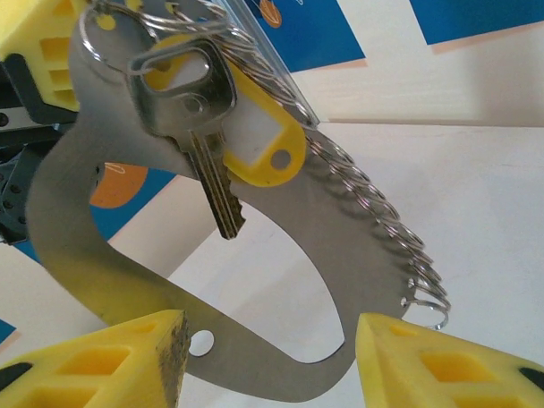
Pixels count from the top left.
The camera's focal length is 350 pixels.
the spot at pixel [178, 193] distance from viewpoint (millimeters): 788
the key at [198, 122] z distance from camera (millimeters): 88
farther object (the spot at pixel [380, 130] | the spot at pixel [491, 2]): spot at pixel [380, 130]
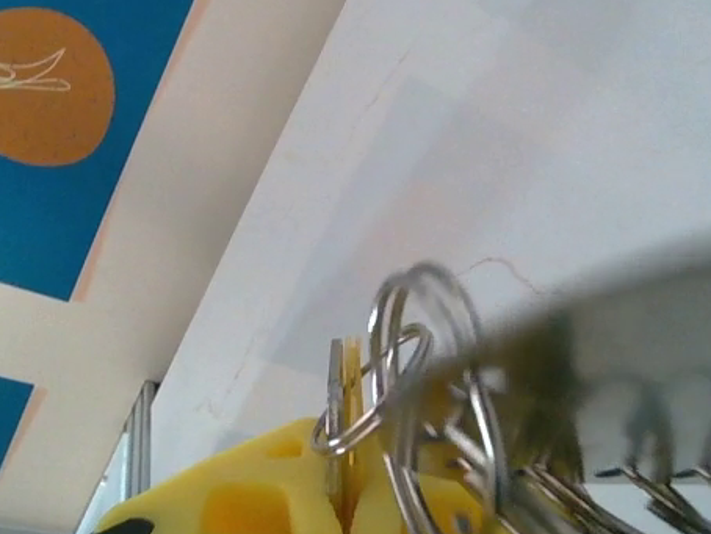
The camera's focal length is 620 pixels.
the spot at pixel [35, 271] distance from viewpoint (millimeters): 697
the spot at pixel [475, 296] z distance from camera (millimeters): 280
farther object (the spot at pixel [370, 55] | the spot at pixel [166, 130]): spot at pixel [166, 130]
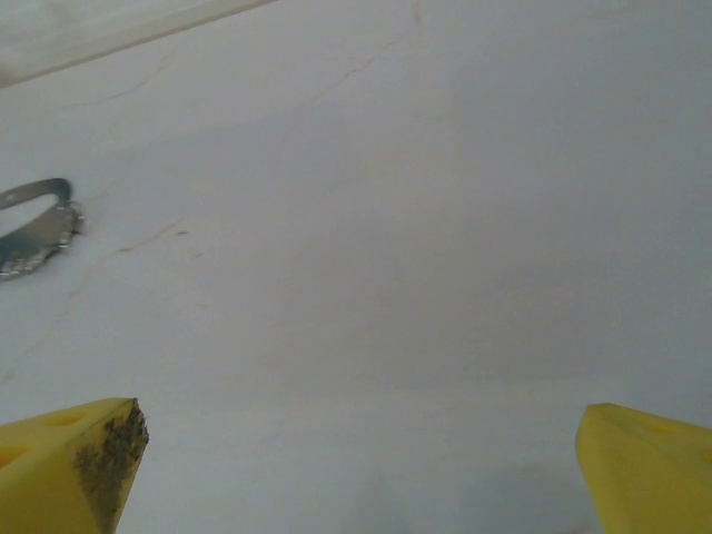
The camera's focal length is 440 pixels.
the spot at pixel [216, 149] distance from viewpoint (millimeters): 304
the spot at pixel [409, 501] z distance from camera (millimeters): 173
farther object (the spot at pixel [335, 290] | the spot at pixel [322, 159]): spot at pixel [322, 159]
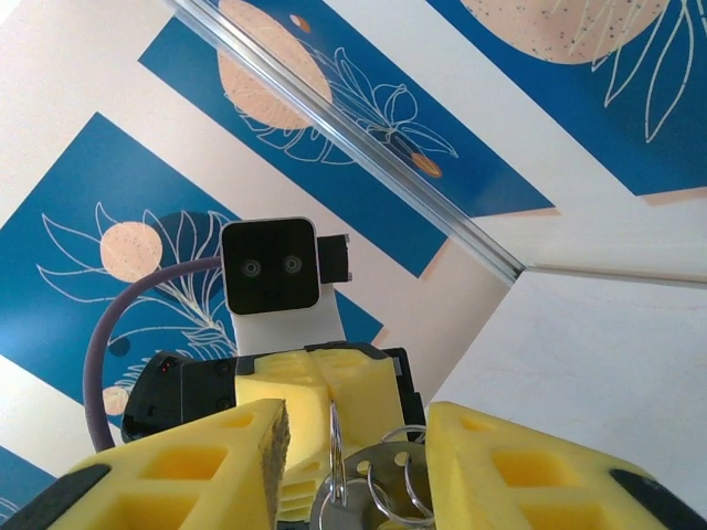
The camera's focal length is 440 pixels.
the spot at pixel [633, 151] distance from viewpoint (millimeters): 374
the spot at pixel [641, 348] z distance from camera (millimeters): 466
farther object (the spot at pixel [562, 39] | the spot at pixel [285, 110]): spot at pixel [285, 110]
